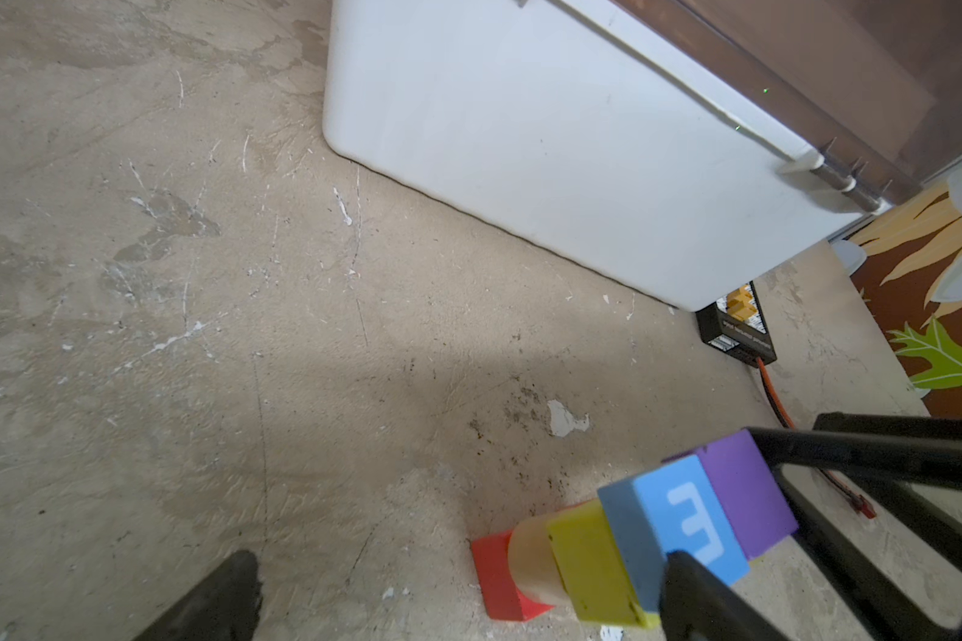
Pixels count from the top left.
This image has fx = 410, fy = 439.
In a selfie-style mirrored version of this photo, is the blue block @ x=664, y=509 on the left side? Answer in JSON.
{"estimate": "yes"}

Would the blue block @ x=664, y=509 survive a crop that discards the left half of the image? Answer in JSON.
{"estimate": "yes"}

